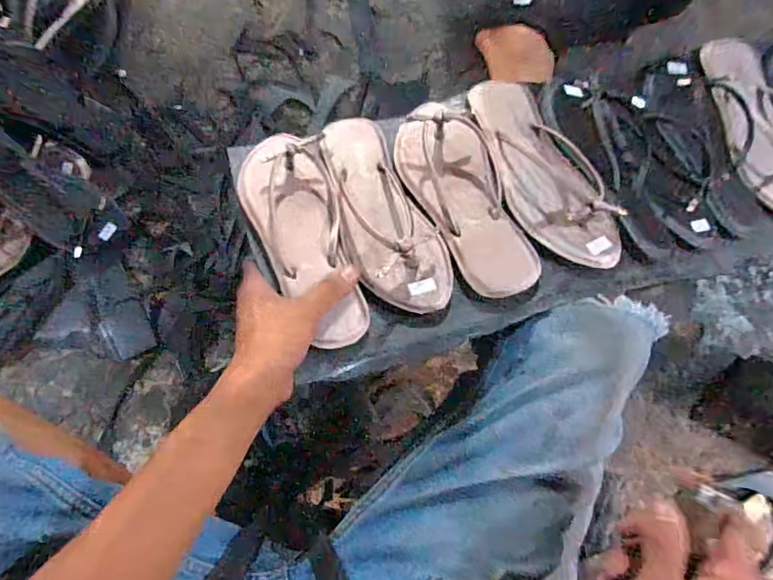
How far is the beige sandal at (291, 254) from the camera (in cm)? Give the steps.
Endpoints: (268, 137), (334, 349)
True span: about 20.9 cm
Apparent span = sqrt((334 - 268)^2 + (349 - 137)^2) = 222 px
Focal length: about 480 px
Distance = focal length * true span / apparent span = 480 * 20.9 / 222 = 45.2 cm
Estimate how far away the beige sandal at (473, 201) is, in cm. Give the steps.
Endpoints: (416, 107), (507, 298)
True span: about 20.4 cm
Apparent span = sqrt((507 - 416)^2 + (298 - 107)^2) = 212 px
Distance = focal length * true span / apparent span = 480 * 20.4 / 212 = 46.2 cm
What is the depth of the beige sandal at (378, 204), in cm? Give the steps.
Endpoints: (329, 123), (432, 313)
True span: about 20.9 cm
Apparent span = sqrt((432 - 329)^2 + (313 - 123)^2) = 216 px
Distance = focal length * true span / apparent span = 480 * 20.9 / 216 = 46.4 cm
